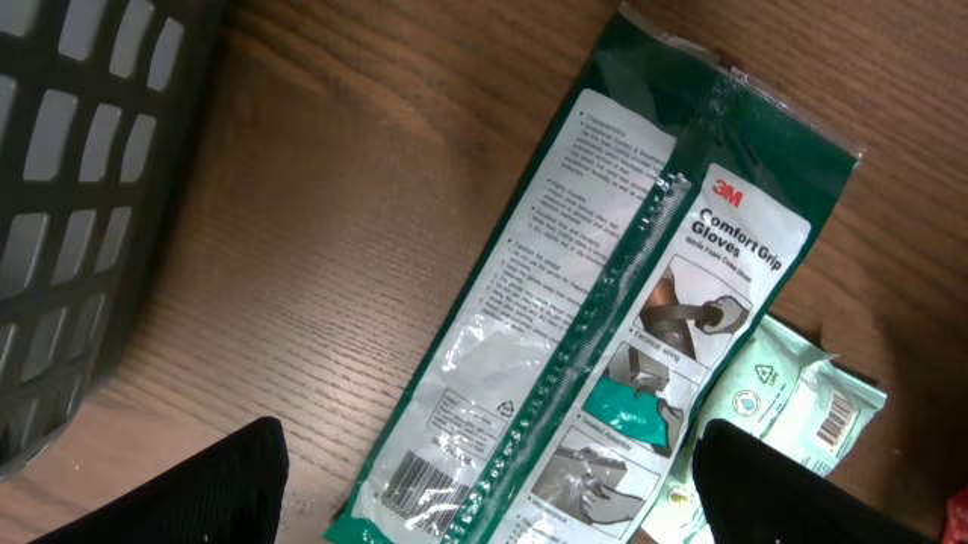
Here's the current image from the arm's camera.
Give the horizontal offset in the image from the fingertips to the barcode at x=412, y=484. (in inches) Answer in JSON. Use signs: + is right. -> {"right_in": -1.4}
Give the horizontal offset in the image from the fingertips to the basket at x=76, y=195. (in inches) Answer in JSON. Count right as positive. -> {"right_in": -5.5}
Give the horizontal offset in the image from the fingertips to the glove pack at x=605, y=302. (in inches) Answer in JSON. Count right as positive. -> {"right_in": 2.2}
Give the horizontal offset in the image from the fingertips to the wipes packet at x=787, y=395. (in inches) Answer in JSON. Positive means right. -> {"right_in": 5.7}
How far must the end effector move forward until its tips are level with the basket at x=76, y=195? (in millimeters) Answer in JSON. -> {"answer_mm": 89}
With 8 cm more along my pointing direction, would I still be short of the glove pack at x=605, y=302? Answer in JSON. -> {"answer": true}
